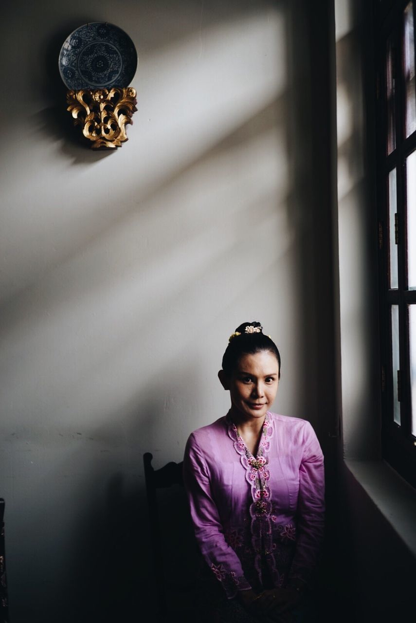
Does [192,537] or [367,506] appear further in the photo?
[192,537]

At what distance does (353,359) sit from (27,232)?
4.20ft

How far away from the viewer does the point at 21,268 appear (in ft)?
6.32

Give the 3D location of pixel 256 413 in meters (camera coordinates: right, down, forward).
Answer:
(0.14, 0.30, 1.50)

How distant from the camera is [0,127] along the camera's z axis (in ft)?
6.32

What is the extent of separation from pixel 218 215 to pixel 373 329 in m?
0.68

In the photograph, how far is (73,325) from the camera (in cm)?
191

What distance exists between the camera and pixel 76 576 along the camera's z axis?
1908mm

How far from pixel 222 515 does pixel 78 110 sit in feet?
4.83

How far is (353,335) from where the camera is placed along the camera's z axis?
5.63 ft

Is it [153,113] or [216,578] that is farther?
[153,113]

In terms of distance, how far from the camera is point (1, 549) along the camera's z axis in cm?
148

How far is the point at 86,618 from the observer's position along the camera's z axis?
74.9 inches

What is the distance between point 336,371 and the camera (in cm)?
182

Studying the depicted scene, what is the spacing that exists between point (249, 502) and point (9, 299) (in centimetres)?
115

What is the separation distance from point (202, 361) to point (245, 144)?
2.67 ft

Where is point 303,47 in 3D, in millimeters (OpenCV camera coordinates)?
(350, -965, 1856)

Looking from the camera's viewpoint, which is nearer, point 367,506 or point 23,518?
point 367,506

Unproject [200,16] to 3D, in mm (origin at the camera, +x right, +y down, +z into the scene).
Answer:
(-29, -1091, 1880)

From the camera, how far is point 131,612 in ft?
6.20

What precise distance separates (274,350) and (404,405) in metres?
0.40
